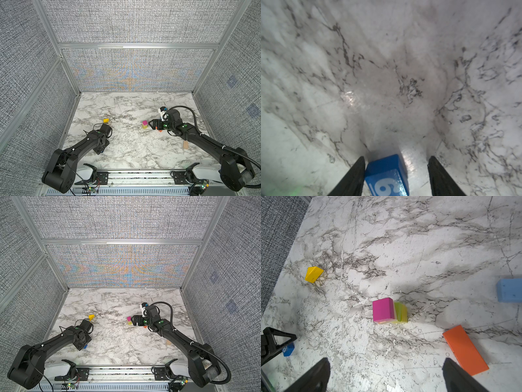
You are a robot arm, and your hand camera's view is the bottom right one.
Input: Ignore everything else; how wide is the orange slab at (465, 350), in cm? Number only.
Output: 3.0
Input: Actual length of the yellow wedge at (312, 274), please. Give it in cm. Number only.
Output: 5.7
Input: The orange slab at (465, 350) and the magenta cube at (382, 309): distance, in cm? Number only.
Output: 12.9
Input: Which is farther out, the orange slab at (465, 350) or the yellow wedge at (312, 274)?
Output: yellow wedge
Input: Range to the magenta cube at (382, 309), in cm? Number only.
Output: 17.3
